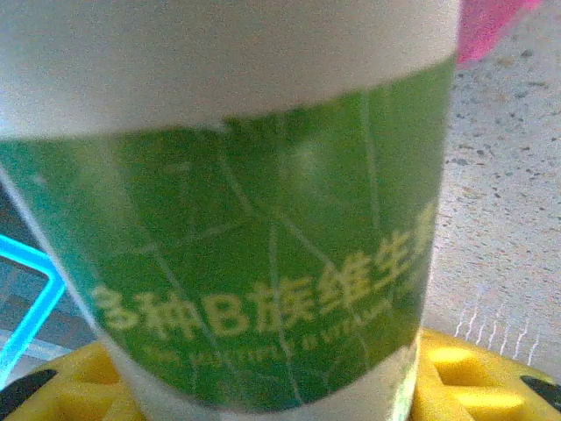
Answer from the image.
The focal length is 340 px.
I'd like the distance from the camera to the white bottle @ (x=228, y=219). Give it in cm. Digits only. 3.8
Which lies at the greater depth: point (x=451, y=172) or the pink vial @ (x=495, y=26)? point (x=451, y=172)
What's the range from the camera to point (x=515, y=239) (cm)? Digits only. 14.7
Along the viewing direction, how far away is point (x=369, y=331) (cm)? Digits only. 4.7
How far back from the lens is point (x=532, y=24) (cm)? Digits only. 6.8
